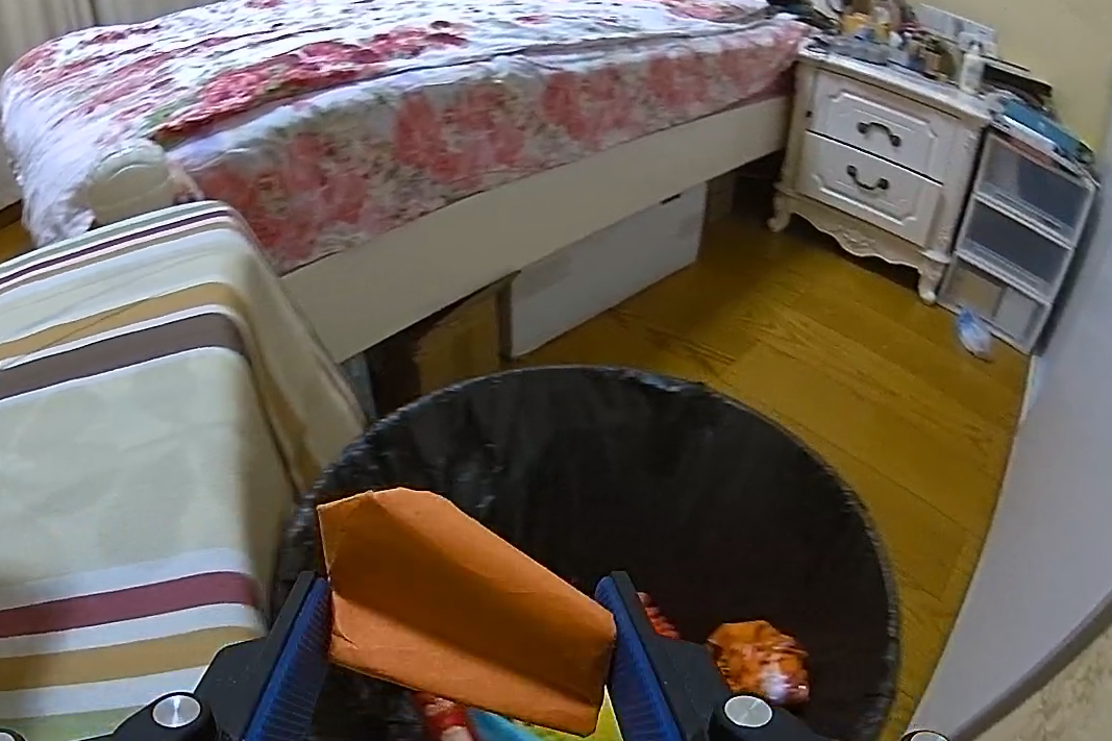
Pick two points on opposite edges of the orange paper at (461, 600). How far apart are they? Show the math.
Actual size ≈ 3.1 cm
Edge pixels: (435, 693), (483, 526)
Size in pixels = √((483 - 435)² + (693 - 526)²) = 174 px
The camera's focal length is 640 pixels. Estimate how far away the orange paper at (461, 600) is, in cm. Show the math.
Distance from the camera = focal length × actual size / size in pixels = 640 × 3.1 / 174 = 11.4 cm
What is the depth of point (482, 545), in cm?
10.8
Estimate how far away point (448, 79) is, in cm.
76.1
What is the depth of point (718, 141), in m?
1.282
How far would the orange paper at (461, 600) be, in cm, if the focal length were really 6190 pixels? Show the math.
Distance from the camera = focal length × actual size / size in pixels = 6190 × 3.1 / 174 = 110.3 cm
